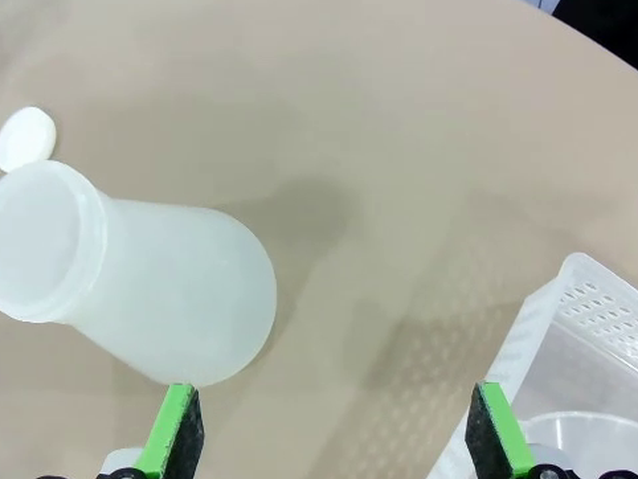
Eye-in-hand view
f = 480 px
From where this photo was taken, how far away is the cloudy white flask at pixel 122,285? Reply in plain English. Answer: Depth: 5.6 inches.
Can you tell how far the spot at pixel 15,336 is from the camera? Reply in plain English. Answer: About 11.2 inches from the camera.
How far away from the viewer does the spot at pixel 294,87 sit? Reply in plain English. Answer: Looks like 12.2 inches.
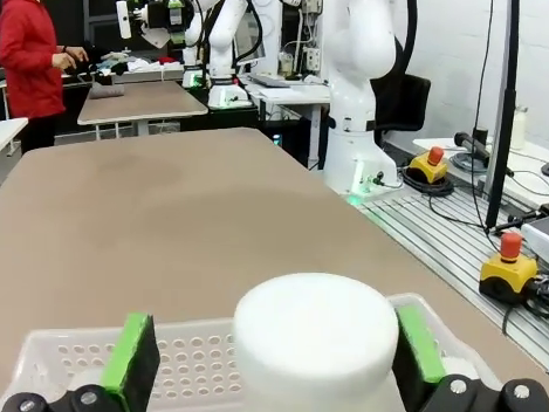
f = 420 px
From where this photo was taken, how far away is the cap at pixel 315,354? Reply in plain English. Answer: Depth: 4.0 inches.
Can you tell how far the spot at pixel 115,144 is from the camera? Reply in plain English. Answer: About 37.5 inches from the camera.
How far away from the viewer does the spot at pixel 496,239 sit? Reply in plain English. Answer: Looks like 32.7 inches.
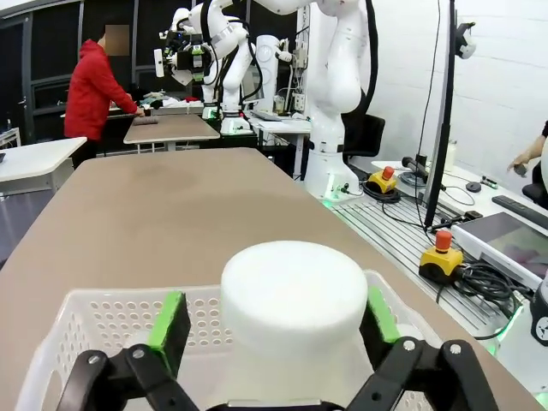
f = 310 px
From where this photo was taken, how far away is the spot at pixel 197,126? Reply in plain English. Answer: Depth: 84.7 inches.
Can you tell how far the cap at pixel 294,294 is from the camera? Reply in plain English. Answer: About 4.3 inches from the camera.
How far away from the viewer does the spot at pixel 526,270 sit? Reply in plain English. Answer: Looks like 21.6 inches.
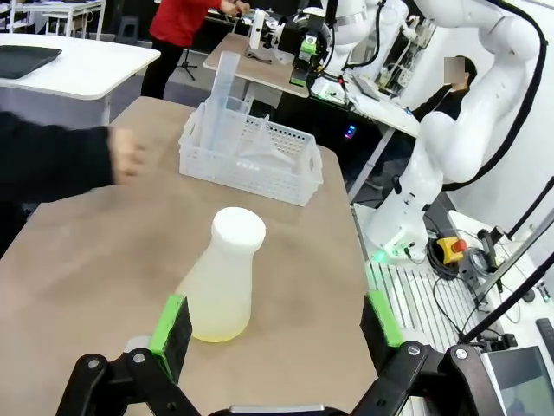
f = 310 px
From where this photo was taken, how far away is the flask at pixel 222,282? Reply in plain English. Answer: Depth: 12.4 inches.
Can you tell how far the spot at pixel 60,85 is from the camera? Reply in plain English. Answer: About 28.4 inches from the camera.
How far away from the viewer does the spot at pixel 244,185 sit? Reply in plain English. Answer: Looks like 23.9 inches.
